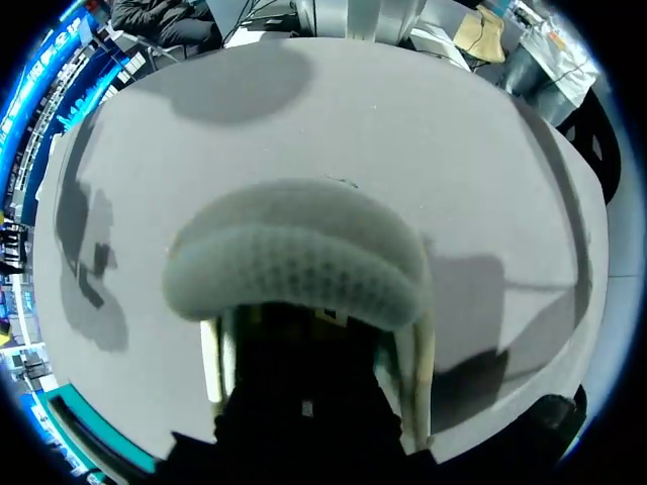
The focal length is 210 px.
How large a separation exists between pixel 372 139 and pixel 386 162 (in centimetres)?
2.1

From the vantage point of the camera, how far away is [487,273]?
13.5 cm

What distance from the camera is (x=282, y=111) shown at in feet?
0.502

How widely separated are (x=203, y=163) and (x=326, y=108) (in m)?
0.110

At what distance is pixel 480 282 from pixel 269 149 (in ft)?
0.654

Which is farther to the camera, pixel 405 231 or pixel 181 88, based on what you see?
pixel 181 88

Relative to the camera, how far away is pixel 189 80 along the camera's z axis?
16.4cm

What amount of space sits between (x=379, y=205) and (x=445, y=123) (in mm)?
113

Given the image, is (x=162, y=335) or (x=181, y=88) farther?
(x=181, y=88)

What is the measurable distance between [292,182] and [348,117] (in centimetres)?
7.2

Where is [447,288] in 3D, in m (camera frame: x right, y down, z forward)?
(0.097, 0.035, 0.135)

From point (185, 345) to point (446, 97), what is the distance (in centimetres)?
33.6

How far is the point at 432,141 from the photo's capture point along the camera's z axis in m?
0.147

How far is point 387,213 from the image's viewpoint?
140 mm

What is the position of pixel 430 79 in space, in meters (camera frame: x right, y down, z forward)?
(0.122, -0.174, 0.155)

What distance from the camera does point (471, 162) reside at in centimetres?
14.4

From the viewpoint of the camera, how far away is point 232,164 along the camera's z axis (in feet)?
0.490

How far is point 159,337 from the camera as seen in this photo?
0.451 feet

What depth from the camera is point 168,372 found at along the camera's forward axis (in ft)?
0.440

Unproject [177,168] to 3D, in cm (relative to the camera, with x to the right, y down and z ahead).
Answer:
(-12.2, -6.5, 15.1)
